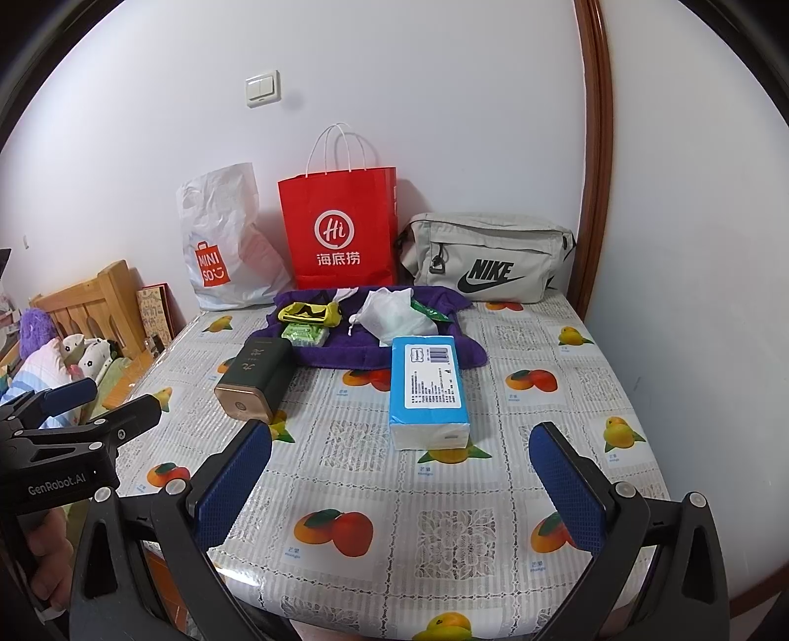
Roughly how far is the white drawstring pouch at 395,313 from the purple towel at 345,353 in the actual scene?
~10.1 cm.
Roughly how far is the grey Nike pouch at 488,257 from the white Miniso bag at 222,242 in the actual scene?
~54.3 cm.
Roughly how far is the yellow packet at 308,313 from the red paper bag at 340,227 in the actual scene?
~19.0 cm.
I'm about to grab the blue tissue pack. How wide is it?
~8.6 cm.
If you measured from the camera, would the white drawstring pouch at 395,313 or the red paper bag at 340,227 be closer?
The white drawstring pouch.
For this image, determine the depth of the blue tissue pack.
~35.2 cm.
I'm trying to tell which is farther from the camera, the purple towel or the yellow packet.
The yellow packet.
